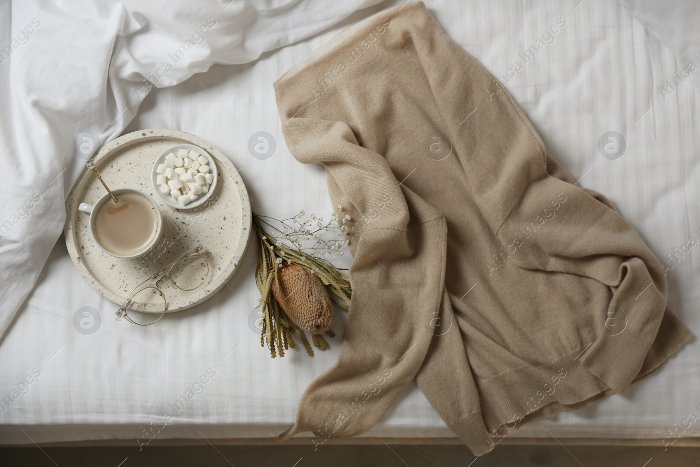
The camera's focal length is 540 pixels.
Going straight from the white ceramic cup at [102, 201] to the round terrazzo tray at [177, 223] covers ten centimetres.
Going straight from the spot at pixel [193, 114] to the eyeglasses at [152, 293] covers twenty-nine centimetres.
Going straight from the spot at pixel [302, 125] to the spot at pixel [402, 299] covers thirty centimetres.
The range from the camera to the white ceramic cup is seventy-three centimetres.
